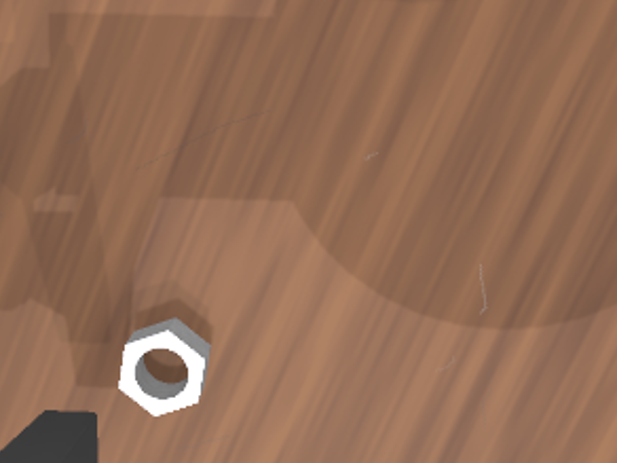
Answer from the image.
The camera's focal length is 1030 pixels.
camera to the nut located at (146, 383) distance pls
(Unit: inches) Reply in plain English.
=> 7 in, roughly.
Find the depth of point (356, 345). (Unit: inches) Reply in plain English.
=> It's roughly 7 in from the lens.
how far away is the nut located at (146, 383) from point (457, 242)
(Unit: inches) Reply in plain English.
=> They're about 2 in apart.
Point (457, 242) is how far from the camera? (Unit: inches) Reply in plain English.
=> Roughly 6 in from the viewpoint.
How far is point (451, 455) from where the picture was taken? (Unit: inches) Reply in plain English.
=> That's 7 in.
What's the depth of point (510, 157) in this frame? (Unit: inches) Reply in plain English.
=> Depth: 6 in.
